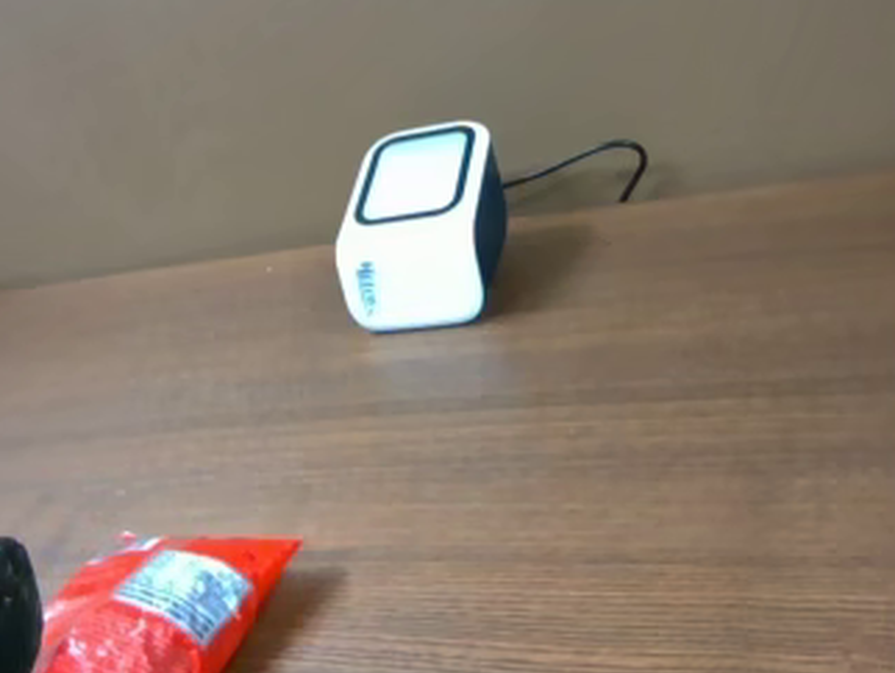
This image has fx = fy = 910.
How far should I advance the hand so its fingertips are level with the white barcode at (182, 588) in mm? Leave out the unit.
182

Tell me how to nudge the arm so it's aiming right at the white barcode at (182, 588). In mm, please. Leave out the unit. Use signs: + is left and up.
[110, -183]

